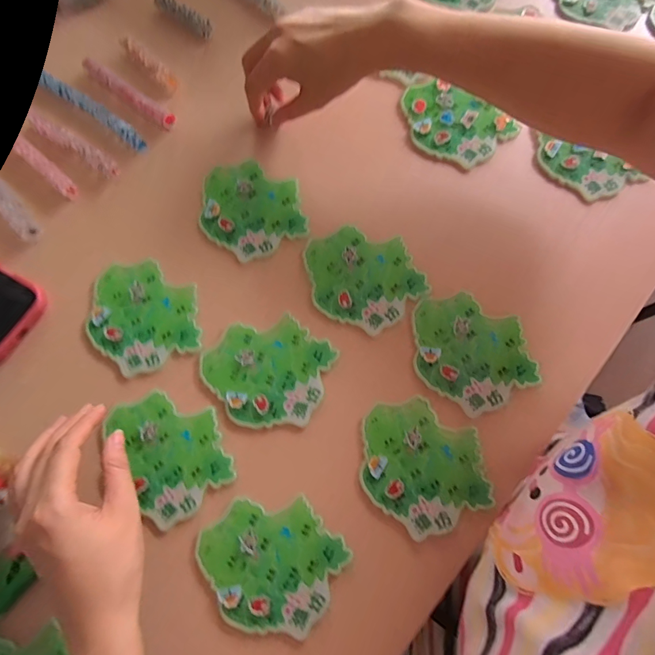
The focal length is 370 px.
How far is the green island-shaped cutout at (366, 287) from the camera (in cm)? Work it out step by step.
Opposite edges: (316, 238), (378, 334)
Actual span ≈ 10.6 cm
Span in the image = √((378 − 316)² + (334 − 238)²) = 114 px
Depth = focal length × actual span ÷ span in the image = 370 × 10.6 ÷ 114 = 34.4 cm
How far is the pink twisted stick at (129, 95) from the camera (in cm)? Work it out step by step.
Opposite edges: (82, 63), (173, 126)
Actual span ≈ 11.7 cm
Span in the image = √((173 − 82)² + (126 − 63)²) = 111 px
Depth = focal length × actual span ÷ span in the image = 370 × 11.7 ÷ 111 = 39.0 cm
